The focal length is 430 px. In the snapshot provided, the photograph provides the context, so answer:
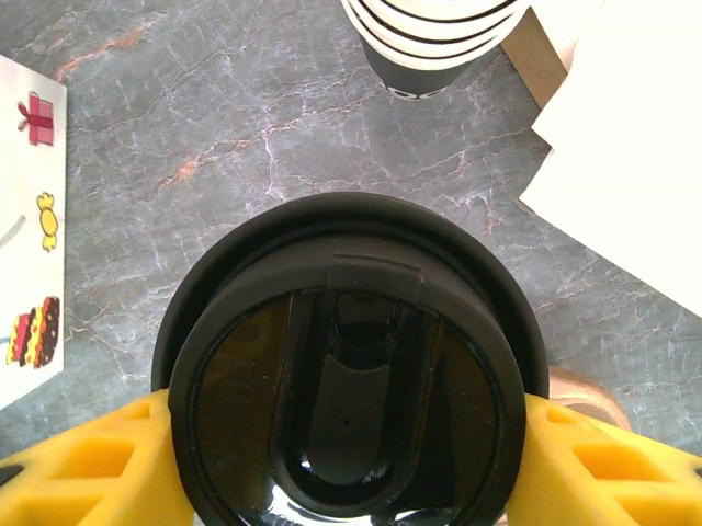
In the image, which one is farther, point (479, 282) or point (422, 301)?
point (479, 282)

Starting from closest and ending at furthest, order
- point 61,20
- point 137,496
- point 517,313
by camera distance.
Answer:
1. point 137,496
2. point 517,313
3. point 61,20

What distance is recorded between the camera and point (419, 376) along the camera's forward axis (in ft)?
0.275

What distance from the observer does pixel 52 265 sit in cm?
30.6

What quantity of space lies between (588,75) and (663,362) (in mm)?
208

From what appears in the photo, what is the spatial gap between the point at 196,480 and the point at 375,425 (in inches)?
1.47

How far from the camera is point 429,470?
87 millimetres

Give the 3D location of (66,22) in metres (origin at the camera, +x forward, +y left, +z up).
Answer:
(0.302, 0.205, 0.169)

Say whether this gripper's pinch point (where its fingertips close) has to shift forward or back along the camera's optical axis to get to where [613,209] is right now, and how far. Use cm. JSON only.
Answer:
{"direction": "forward", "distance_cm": 13.5}

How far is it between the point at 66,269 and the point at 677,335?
17.64 inches

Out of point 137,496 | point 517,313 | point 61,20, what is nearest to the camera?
point 137,496

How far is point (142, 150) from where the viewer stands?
30.8 cm

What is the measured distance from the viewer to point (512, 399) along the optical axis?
0.083 m

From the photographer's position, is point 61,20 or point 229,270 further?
point 61,20

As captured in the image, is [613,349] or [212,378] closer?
[212,378]

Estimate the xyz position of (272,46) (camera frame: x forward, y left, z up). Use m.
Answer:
(0.297, 0.058, 0.148)

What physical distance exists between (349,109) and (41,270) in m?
0.243

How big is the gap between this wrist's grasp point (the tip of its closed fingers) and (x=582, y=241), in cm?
19.0

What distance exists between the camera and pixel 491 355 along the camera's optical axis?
8.1 centimetres

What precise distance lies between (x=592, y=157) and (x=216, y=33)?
0.257m

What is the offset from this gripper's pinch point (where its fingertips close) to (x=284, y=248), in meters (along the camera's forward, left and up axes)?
(0.000, 0.016, 0.038)

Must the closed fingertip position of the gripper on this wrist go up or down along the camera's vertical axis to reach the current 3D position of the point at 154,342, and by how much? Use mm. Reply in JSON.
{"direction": "down", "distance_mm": 27}

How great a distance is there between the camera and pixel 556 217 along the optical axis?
0.756 feet

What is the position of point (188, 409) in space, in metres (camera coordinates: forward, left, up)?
(0.082, 0.032, -0.029)

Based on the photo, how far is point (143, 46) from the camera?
0.987 feet

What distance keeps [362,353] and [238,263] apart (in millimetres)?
36

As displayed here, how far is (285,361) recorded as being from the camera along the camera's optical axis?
3.33 inches
